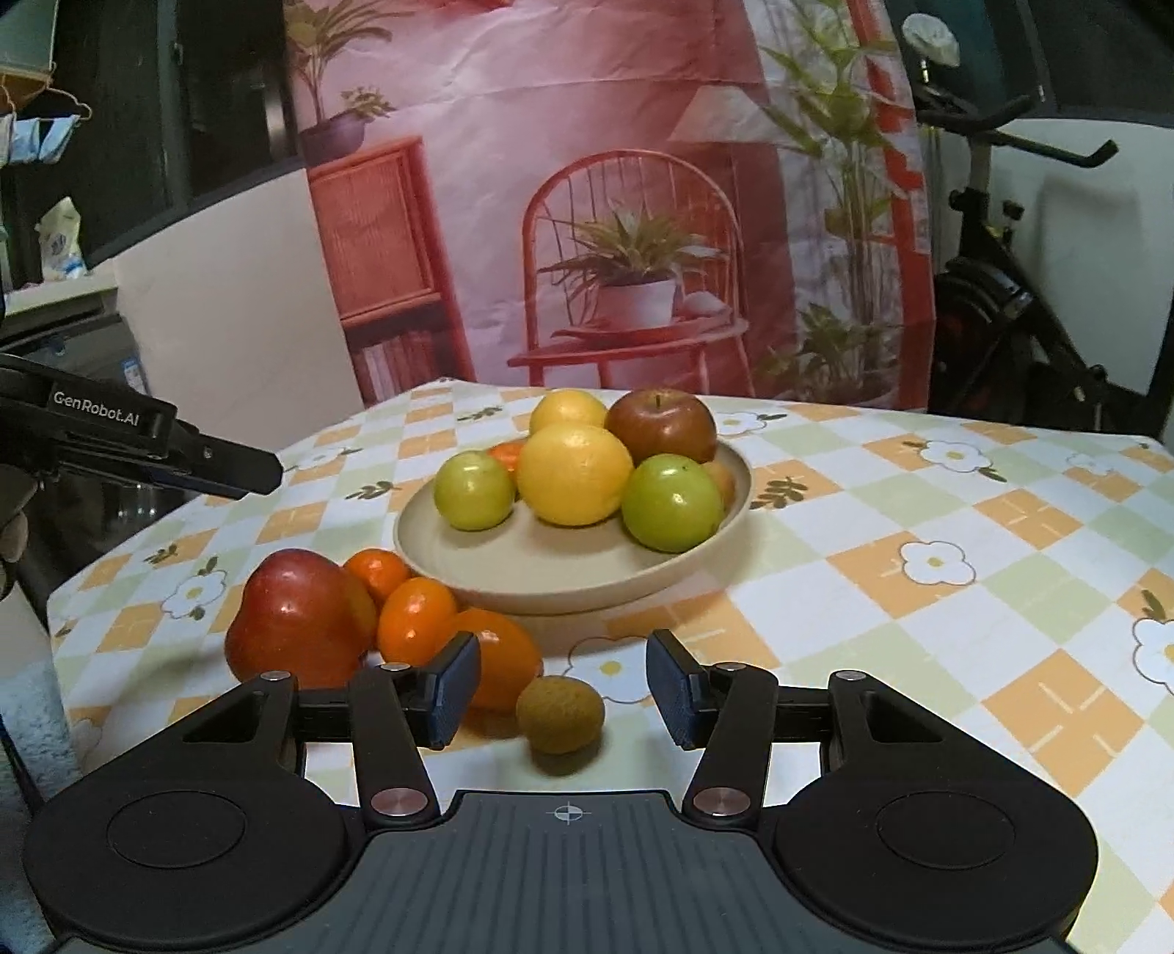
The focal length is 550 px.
From the camera's view, the space between the yellow-green round fruit at (x=560, y=710) and the red apple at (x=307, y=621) lies on which side of the yellow-green round fruit at (x=560, y=710), left or right?
A) left
B) right
A) left
If you traced a finger across the picture starting from its left side, would it hit the yellow-green round fruit at (x=560, y=710) after the red apple?
A) yes
B) no
A) yes
